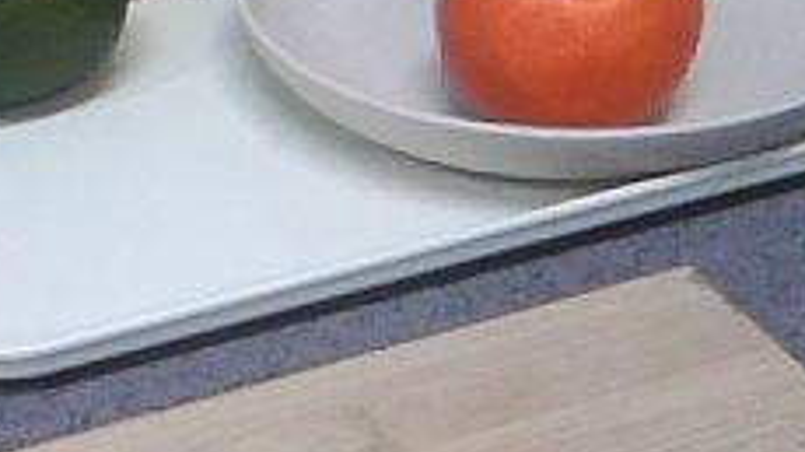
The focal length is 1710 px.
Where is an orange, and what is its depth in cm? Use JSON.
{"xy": [568, 5], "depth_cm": 44.1}
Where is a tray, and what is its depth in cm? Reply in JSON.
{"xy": [180, 204], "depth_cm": 46.8}
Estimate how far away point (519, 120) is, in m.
0.458
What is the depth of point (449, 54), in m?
0.468
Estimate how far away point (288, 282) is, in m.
0.419
